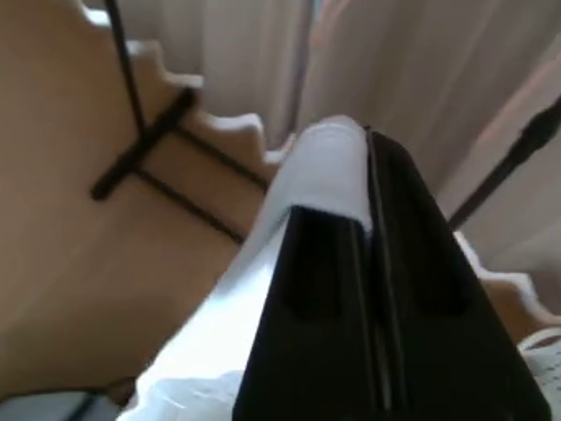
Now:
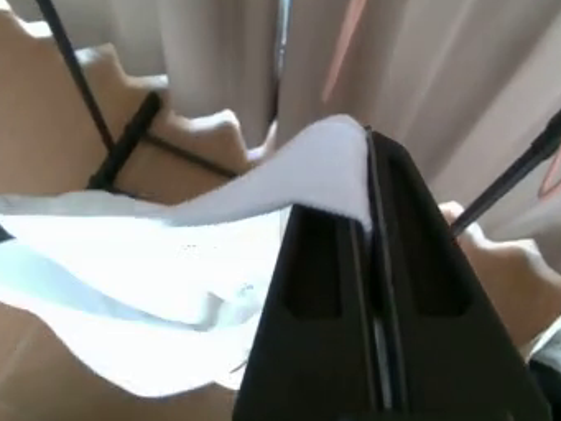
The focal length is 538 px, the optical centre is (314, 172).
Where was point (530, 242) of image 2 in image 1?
[524, 276]
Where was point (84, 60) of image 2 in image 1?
[132, 51]
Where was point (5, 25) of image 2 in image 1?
[71, 10]
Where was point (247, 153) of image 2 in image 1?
[266, 155]
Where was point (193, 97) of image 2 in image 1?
[223, 97]
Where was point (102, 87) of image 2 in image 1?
[144, 78]
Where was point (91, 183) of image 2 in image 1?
[119, 161]
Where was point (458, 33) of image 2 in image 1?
[468, 58]
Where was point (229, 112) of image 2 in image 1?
[254, 116]
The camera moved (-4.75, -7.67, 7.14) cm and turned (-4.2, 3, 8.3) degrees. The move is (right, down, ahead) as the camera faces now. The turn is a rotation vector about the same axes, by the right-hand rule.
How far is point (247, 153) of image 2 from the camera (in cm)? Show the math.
Same point in image 1: (266, 155)
Lens distortion: small
Without the rotation = (266, 155) rotated by (4.2, -3, -8.3) degrees = (232, 125)
Disparity in y = 125 - 153 = -28 px
Pixels from centre = 125 - 172 = -47 px
Depth = (focal length * move down - pixels from centre * move ahead) / disparity = (538 * (-7.67) - (-47) * 7.14) / (-28) = (-4126.46 - (-335.58)) / (-28) = -3790.88 / (-28) = 135.4 cm
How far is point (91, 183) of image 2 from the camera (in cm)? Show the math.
Same point in image 1: (119, 161)
Lens distortion: small
Without the rotation = (119, 161) rotated by (4.2, -3, -8.3) degrees = (84, 152)
Disparity in y = 152 - 183 = -31 px
Pixels from centre = 152 - 172 = -20 px
Depth = (focal length * move down - pixels from centre * move ahead) / disparity = (538 * (-7.67) - (-20) * 7.14) / (-31) = (-4126.46 - (-142.8)) / (-31) = -3983.66 / (-31) = 128.5 cm
